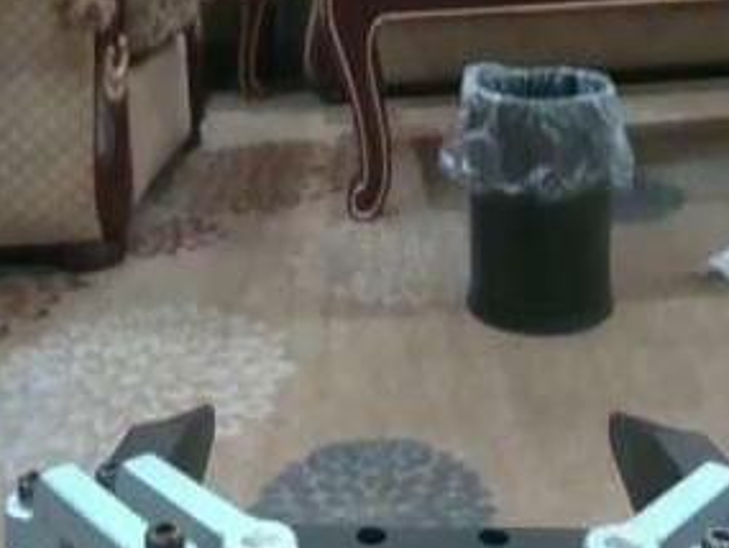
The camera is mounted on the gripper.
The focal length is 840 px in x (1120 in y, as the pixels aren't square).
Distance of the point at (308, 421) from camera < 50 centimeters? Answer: No.
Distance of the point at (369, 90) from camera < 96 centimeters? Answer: No.
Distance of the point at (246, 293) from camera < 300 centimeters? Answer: Yes.
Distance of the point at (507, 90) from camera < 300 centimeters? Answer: Yes.
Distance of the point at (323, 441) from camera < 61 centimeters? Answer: No.
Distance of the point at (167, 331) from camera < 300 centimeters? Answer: Yes.
